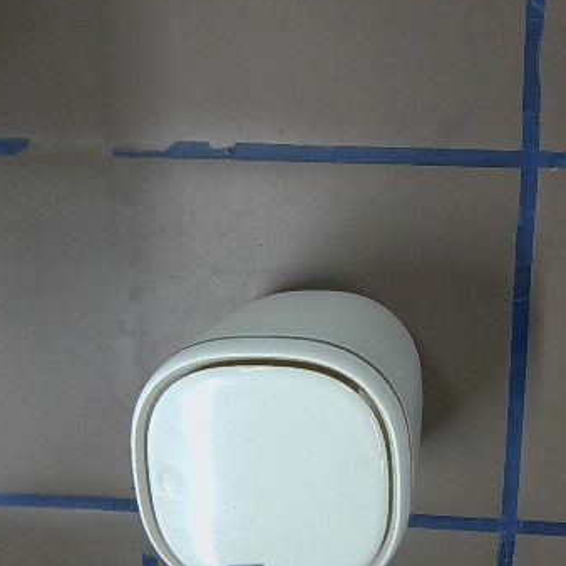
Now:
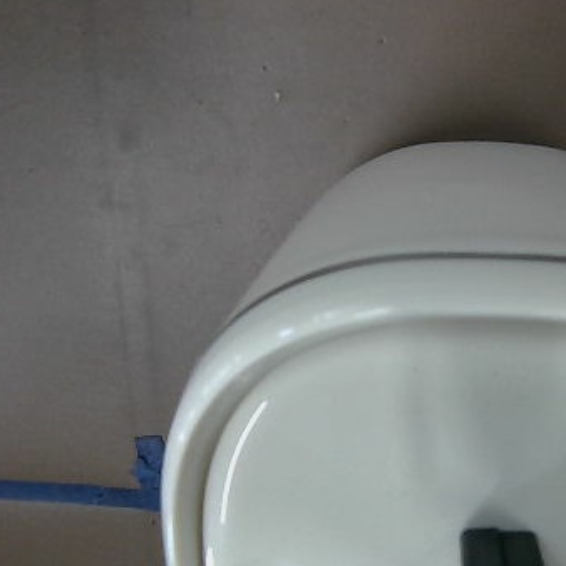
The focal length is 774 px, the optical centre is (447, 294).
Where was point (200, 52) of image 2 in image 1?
[171, 252]
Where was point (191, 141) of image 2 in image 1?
[166, 297]
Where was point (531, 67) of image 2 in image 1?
[337, 255]
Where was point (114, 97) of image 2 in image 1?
[128, 276]
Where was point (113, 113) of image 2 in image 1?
[127, 283]
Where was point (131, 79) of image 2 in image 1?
[136, 266]
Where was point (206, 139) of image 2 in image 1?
[174, 295]
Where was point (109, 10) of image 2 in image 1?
[126, 234]
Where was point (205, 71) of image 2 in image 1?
[173, 261]
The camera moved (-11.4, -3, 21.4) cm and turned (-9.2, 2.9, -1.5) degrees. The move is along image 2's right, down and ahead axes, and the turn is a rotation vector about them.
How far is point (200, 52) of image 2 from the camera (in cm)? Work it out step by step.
In image 1: (171, 252)
Lens distortion: small
Corrected for the turn = (171, 252) rotated by (9.2, -2.9, 1.5) degrees = (122, 115)
Shift in x = 122 − 200 = -78 px
Pixels from centre = 122 − 447 = -325 px
Depth = (focal length × move right − pixels from centre × move ahead) / shift = (774 × (-11.4) − (-325) × 21.4) / (-78) = (-8823.6 − (-6955)) / (-78) = -1868.6 / (-78) = 24.0 cm
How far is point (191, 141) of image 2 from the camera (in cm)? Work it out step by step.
In image 1: (166, 297)
Lens distortion: small
Corrected for the turn = (166, 297) rotated by (9.2, -2.9, 1.5) degrees = (118, 162)
Shift in x = 118 − 191 = -73 px
Pixels from centre = 118 − 447 = -329 px
Depth = (focal length × move right − pixels from centre × move ahead) / shift = (774 × (-11.4) − (-329) × 21.4) / (-73) = (-8823.6 − (-7040.6)) / (-73) = -1783 / (-73) = 24.4 cm
